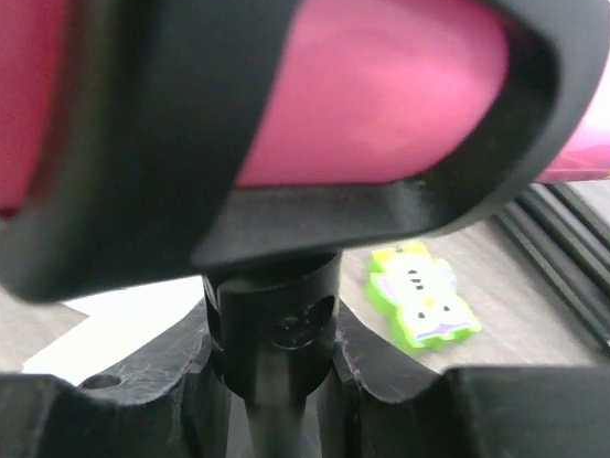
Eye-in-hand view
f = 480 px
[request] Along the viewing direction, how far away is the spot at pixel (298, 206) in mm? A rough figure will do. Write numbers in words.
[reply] Sixty-three millimetres
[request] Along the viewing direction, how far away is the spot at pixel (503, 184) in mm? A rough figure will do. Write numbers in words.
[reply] Sixty-nine millimetres
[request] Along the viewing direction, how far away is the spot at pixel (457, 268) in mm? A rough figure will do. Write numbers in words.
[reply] Three hundred forty-three millimetres
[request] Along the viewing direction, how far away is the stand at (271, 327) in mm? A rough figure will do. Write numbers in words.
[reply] Eighty-six millimetres
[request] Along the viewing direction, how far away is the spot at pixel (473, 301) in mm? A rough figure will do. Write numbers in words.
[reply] Three hundred twenty-eight millimetres
